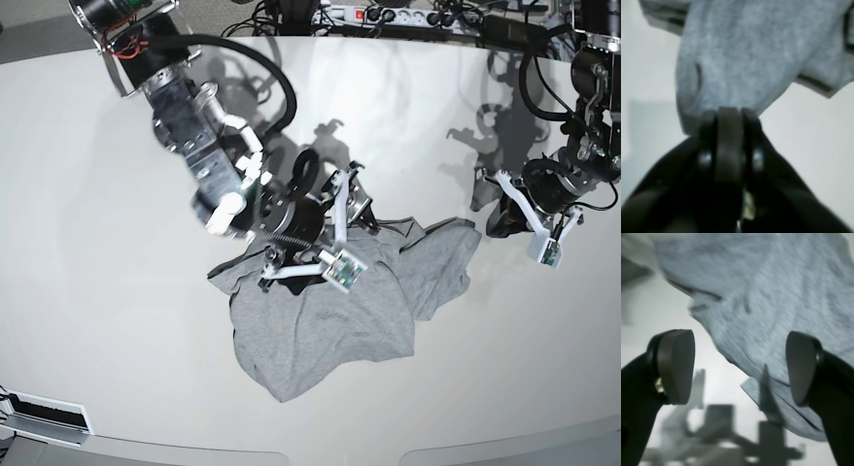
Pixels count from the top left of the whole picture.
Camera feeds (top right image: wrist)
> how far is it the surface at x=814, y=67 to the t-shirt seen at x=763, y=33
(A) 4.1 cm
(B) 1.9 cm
(A)
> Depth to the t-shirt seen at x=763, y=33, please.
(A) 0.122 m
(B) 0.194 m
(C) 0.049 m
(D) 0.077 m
(B)
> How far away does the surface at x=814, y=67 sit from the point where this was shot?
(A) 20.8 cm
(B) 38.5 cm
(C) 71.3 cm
(A)
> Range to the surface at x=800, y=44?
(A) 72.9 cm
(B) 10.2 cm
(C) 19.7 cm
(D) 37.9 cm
(C)
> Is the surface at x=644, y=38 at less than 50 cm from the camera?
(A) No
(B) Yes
(B)
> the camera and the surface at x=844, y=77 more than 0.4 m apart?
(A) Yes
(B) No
(B)
